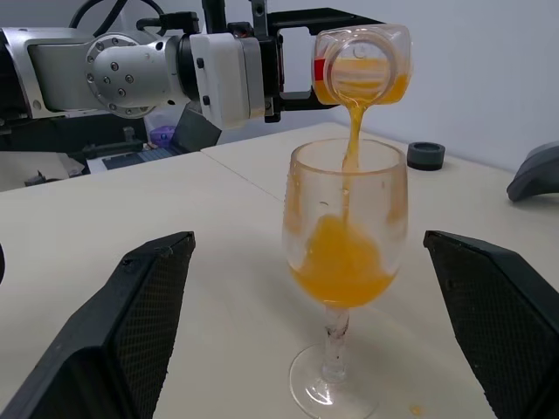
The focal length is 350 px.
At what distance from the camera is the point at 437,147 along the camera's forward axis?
0.576 metres

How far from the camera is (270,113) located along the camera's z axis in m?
0.238

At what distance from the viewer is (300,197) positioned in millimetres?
177

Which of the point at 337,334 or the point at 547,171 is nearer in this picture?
the point at 337,334

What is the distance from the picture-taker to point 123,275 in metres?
0.070

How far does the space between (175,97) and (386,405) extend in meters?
0.249

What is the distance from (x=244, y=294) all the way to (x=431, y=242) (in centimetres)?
24.5

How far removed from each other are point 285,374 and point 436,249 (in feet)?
0.621

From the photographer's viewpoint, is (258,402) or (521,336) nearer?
(521,336)

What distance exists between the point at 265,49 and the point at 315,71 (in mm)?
37

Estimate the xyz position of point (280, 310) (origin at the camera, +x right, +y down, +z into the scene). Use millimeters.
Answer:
(5, 89, 303)

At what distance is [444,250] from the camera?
9.3 centimetres

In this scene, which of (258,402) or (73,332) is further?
(258,402)

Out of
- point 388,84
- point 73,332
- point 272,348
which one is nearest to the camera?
point 73,332

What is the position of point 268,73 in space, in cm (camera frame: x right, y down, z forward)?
(-0.4, -8.5, 21.6)

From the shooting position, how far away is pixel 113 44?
22.4 centimetres

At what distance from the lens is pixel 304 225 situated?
0.585ft

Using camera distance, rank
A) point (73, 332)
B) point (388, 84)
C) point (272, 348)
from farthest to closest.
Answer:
1. point (272, 348)
2. point (388, 84)
3. point (73, 332)

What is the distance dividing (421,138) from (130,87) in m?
0.574

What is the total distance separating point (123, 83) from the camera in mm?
227

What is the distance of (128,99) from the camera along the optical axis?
23.3cm

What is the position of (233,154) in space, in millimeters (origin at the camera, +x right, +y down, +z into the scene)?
(-83, -112, 697)

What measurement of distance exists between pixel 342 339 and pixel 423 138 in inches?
21.31
